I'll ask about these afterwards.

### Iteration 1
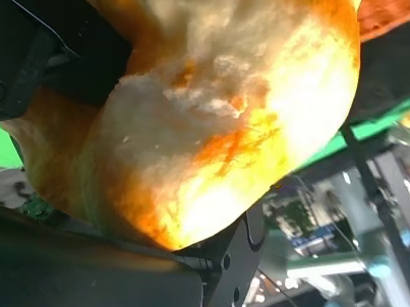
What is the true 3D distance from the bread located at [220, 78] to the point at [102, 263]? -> about 40 mm
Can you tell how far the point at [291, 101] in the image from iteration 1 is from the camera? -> about 80 mm

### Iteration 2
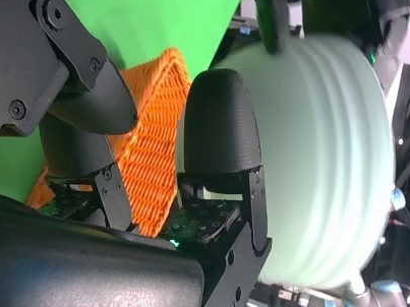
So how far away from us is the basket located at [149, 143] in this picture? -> about 587 mm
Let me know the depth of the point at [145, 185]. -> about 566 mm
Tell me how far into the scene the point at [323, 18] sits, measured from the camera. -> about 295 mm
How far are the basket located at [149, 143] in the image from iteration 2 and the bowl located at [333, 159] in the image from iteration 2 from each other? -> about 397 mm

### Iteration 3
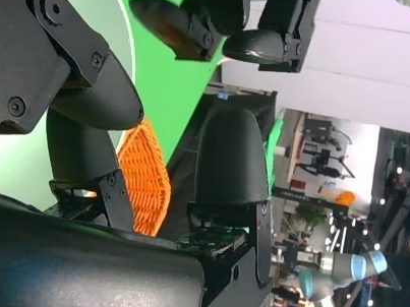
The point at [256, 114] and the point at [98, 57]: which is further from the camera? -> the point at [256, 114]
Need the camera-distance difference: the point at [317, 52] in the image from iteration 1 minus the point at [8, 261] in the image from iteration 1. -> about 27 mm
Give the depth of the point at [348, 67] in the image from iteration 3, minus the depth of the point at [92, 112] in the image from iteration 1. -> 2550 mm
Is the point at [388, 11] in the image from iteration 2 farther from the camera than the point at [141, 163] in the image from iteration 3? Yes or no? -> no
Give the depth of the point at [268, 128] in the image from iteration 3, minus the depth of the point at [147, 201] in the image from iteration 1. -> 1245 mm
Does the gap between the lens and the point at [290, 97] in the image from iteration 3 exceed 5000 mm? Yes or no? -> no
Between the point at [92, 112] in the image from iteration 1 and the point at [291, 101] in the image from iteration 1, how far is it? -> about 42 mm
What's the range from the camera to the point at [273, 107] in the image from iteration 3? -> about 1348 mm
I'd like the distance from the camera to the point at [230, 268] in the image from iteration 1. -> about 103 mm
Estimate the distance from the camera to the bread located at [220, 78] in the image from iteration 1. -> about 76 mm
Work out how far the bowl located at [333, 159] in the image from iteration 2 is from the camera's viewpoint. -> about 222 mm
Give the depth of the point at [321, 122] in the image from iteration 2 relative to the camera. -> about 224 mm
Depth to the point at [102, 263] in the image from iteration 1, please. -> about 60 mm
